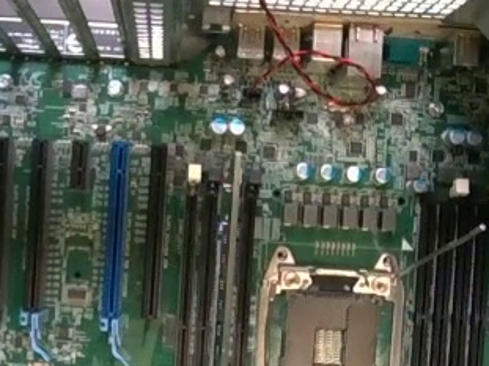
Checking point (322, 30) against point (74, 26), the one with less depth is point (74, 26).
Seen from the camera, the motherboard at (86, 281) lies at a depth of 319 millimetres.
A straight line from the motherboard at (86, 281) to point (312, 344) would be 125 millimetres long.
In camera coordinates, point (109, 49) has a depth of 308 millimetres.
Point (312, 344) is at a depth of 331 millimetres.
From the look of it, point (229, 132) is 328 millimetres from the camera.
Point (349, 137) appears at a camera distance of 342 millimetres.
Point (249, 299) lies at roughly 325 millimetres from the camera.
